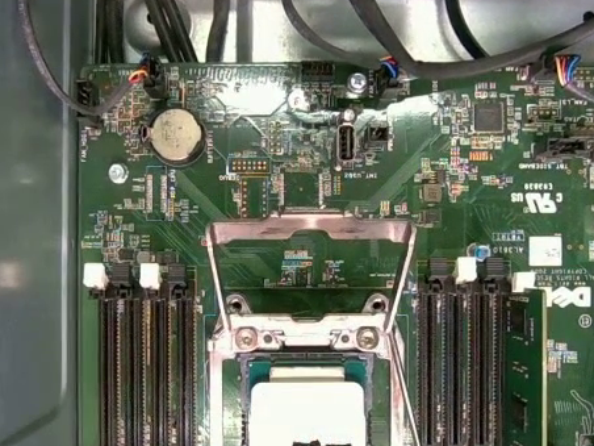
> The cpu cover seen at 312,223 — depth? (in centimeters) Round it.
Somewhere near 20 cm.
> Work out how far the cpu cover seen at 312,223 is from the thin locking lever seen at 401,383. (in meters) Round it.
Looks like 0.07 m.
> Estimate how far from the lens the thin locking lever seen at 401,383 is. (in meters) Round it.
Its depth is about 0.20 m.
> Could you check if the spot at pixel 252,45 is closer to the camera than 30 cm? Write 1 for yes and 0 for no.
1
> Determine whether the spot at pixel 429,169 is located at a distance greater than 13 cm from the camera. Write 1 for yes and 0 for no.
1
